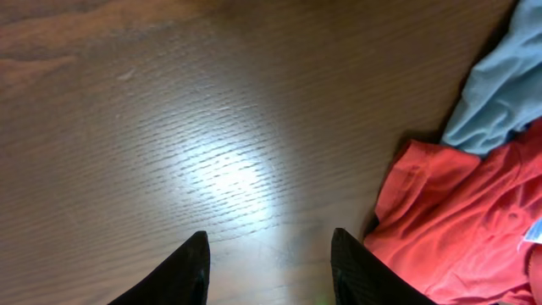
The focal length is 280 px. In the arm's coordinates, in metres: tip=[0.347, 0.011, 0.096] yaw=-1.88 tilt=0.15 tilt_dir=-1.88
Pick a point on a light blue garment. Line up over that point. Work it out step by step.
Light blue garment: at (500, 105)
Spot straight below the gripper: (246, 138)
Error right in the picture ≈ 0.176 m
Error up in the picture ≈ 0.022 m
Picture right, in the arm's axes = (cos(yaw), sin(yaw)) = (cos(-1.88), sin(-1.88)) = (-0.304, -0.953)
Picture up, in the arm's axes = (-sin(yaw), cos(yaw)) = (0.953, -0.304)
Move = error right × picture right + error up × picture up = 0.176 × (-0.304, -0.953) + 0.022 × (0.953, -0.304) = (-0.033, -0.174) m
Goal = tip + move = (0.347, 0.011) + (-0.033, -0.174) = (0.314, -0.163) m
Distance to move = √((-0.033)² + (-0.174)²) = 0.177 m
Lined up before the move (within 0.02 m)? 0.177 ≥ 0.02, so no
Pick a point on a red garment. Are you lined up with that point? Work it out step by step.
Red garment: at (460, 203)
Spot straight below the gripper: (246, 138)
Error right in the picture ≈ 0.158 m
Error up in the picture ≈ -0.050 m
Picture right, in the arm's axes = (cos(yaw), sin(yaw)) = (cos(-1.88), sin(-1.88)) = (-0.304, -0.953)
Picture up, in the arm's axes = (-sin(yaw), cos(yaw)) = (0.953, -0.304)
Move = error right × picture right + error up × picture up = 0.158 × (-0.304, -0.953) + (-0.050) × (0.953, -0.304) = (-0.096, -0.135) m
Goal = tip + move = (0.347, 0.011) + (-0.096, -0.135) = (0.251, -0.124) m
Distance to move = √((-0.096)² + (-0.135)²) = 0.166 m
Lined up (within 0.02 m)? 0.166 ≥ 0.02, so no
